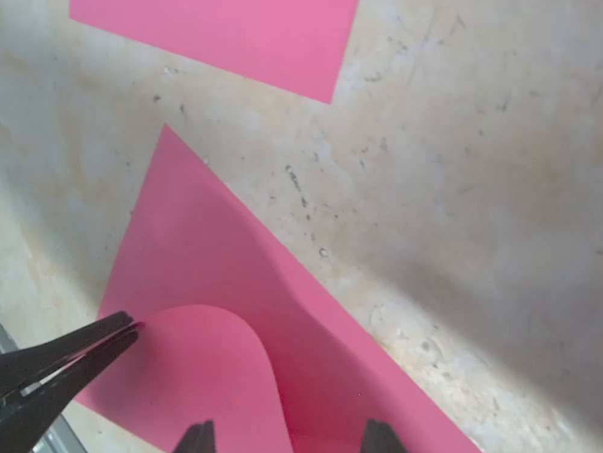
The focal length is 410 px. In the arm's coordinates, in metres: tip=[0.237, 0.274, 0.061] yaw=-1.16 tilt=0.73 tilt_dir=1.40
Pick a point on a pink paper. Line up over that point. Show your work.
Pink paper: pixel (253, 353)
Where the gripper would land: (384, 352)
Offset right in the image ≈ -0.048 m
Offset up in the image ≈ -0.011 m
Image right, in the arm's axes = (cos(yaw), sin(yaw)) = (cos(-1.16), sin(-1.16)) = (0.399, -0.917)
Image up, in the arm's axes = (-sin(yaw), cos(yaw)) = (0.917, 0.399)
Move = offset right × image right + offset up × image up = -0.048 × (0.399, -0.917) + (-0.011) × (0.917, 0.399) = (-0.029, 0.040) m
Goal = tip + move = (0.237, 0.274) + (-0.029, 0.040) = (0.208, 0.314) m
Distance to move = √((-0.029)² + 0.040²) = 0.049 m
Lined up to begin with (within 0.02 m)? 0.049 ≥ 0.02, so no
